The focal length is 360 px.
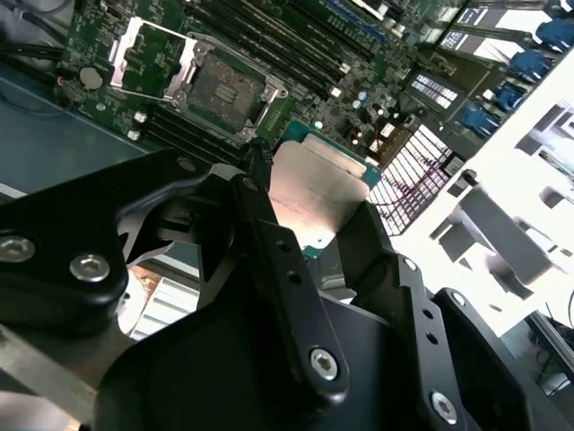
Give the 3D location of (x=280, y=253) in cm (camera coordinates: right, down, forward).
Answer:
(-0.1, 1.0, 8.6)

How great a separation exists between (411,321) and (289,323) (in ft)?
0.13

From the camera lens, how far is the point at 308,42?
0.32 metres

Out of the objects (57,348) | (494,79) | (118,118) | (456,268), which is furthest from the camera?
(456,268)

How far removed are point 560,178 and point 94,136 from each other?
500 mm

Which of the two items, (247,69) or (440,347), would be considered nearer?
(440,347)

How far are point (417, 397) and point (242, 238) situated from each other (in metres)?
0.05

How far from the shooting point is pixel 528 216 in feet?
1.40

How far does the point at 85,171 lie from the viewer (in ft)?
0.94

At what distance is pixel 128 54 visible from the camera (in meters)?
0.32

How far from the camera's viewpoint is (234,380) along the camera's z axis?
0.06m

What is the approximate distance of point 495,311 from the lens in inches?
20.47

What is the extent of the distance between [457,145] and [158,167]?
21.7 cm

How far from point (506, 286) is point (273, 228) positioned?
47.1cm

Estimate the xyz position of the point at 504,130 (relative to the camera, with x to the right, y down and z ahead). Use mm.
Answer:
(127, -48, 205)

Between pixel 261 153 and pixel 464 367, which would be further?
pixel 261 153

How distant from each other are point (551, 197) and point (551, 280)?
16.3 cm

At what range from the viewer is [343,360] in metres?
0.07

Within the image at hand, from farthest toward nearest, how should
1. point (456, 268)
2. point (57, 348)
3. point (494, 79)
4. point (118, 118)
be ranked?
point (456, 268), point (118, 118), point (494, 79), point (57, 348)

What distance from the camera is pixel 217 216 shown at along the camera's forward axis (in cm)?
10.9

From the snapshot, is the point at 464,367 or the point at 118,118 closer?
the point at 464,367

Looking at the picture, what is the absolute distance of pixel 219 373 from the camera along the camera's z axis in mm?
62

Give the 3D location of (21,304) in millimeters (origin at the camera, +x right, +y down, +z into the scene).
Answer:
(-44, 15, 58)
